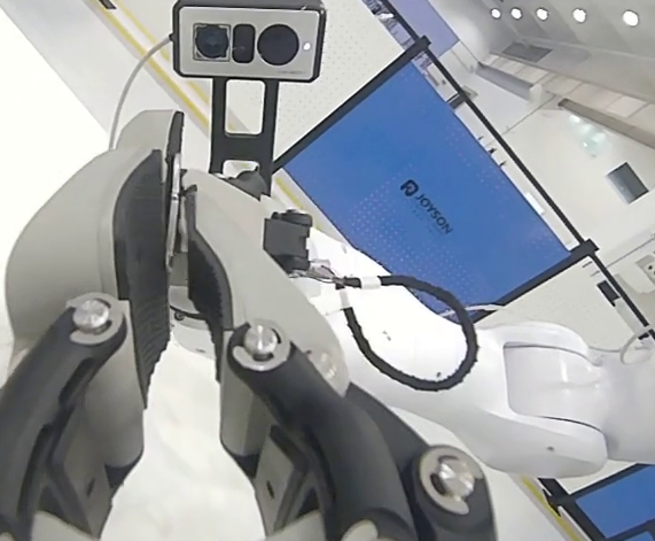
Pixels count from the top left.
(1) If you stretched a string from the spot at pixel (373, 138) straight to the spot at pixel (515, 277), how long would it be?
[a] 2.48 m
[b] 0.25 m
[c] 1.15 m
[d] 0.53 m
Solution: c
(2) Less than 3 m between the lens and the spot at pixel (496, 24)?
[a] No
[b] Yes
Solution: a
(3) Measure the straight-line distance from the spot at pixel (505, 39) to the spot at pixel (496, 24).
[a] 0.13 m
[b] 0.22 m
Solution: b
(4) Quick one: depth of the spot at pixel (626, 232)?
[a] 3.61 m
[b] 6.13 m
Solution: b
(5) Measure how far the spot at pixel (626, 232) and the spot at pixel (449, 122) are from each other.
[a] 7.94 m
[b] 1.86 m
[c] 3.85 m
[d] 0.90 m
Solution: c
(6) closer one? the spot at pixel (150, 70) / the spot at pixel (515, 277)
[a] the spot at pixel (150, 70)
[b] the spot at pixel (515, 277)
Solution: a
